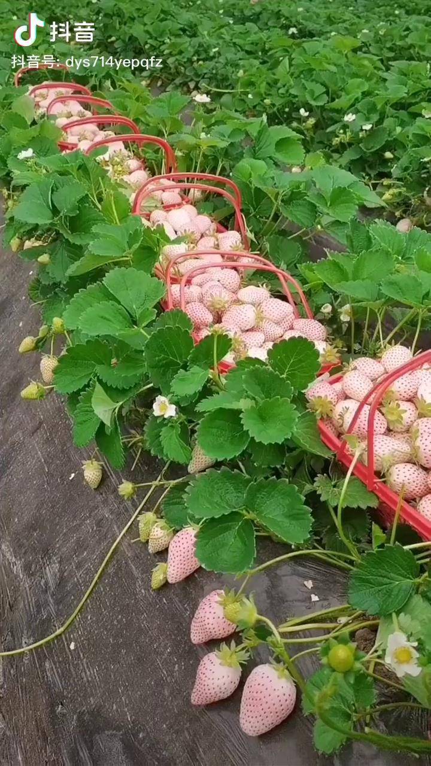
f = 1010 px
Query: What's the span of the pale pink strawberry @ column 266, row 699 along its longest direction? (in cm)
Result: Probably 5.7 centimeters.
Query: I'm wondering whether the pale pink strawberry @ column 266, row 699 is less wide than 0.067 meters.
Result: Yes
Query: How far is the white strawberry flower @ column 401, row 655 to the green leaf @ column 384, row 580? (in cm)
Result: It's about 7.7 centimeters.
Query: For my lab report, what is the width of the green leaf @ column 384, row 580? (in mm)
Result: Close to 57 millimeters.
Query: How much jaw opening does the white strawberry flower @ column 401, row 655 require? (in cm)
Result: About 2.9 centimeters across.
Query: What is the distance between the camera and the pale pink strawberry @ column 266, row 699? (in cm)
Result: 74.4 centimeters or so.
